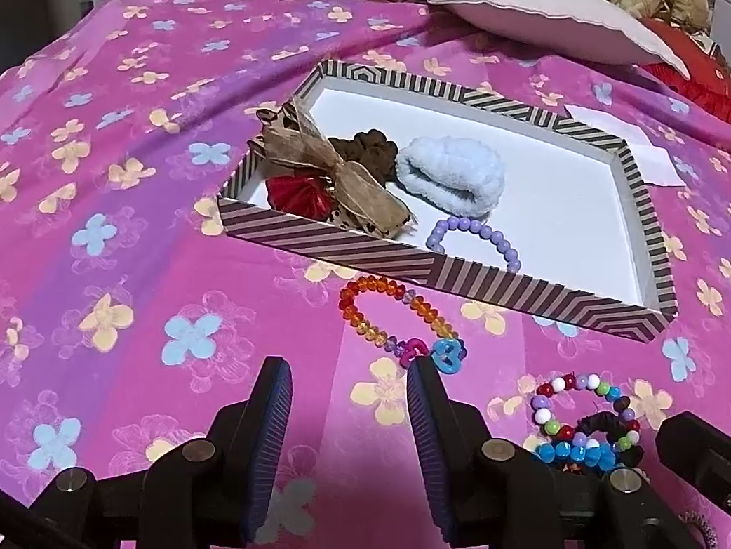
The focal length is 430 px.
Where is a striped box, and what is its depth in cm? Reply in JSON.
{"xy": [407, 263], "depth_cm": 26.8}
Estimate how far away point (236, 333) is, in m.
0.254
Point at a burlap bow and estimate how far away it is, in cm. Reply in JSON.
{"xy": [290, 140], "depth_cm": 28.8}
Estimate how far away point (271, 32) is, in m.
0.551
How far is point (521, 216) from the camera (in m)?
0.334
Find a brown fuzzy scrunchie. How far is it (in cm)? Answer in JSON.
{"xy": [368, 149], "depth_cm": 32.9}
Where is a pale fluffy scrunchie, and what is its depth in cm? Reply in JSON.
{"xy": [457, 174], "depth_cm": 30.9}
